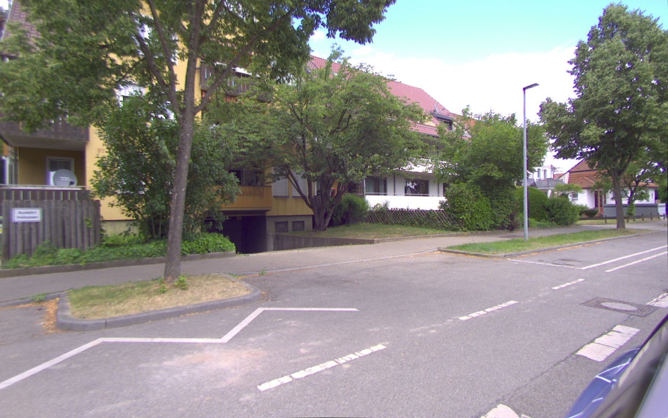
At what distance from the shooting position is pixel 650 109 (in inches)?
666

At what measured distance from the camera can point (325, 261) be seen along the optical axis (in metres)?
9.16

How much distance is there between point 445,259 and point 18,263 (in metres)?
10.0

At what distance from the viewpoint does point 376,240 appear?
1285 centimetres

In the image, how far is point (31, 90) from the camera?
5069 millimetres

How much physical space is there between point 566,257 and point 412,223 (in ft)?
30.3

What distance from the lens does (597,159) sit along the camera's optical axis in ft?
74.1

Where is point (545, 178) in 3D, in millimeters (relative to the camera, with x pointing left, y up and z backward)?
(-25325, 2973, -40541)

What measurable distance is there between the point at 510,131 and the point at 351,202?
28.4 ft

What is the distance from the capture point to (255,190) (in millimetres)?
16739

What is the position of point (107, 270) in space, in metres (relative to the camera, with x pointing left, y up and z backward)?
(4.81, -1.36, -7.49)

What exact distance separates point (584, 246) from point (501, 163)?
535cm

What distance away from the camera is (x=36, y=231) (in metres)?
7.93

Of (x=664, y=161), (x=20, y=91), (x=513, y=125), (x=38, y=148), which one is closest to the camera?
(x=20, y=91)

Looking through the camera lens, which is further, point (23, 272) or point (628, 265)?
point (628, 265)

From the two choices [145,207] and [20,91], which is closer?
[20,91]

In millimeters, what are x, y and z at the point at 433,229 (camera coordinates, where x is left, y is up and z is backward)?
(-4898, -1122, -16235)

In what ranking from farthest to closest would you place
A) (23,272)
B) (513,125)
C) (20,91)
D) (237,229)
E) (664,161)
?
(664,161) > (237,229) > (513,125) > (23,272) > (20,91)

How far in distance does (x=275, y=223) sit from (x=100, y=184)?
962 cm

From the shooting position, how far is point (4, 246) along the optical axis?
7.63 m

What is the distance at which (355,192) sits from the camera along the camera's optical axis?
903 inches

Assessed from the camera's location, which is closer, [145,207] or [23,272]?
[23,272]

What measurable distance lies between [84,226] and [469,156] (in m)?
16.1
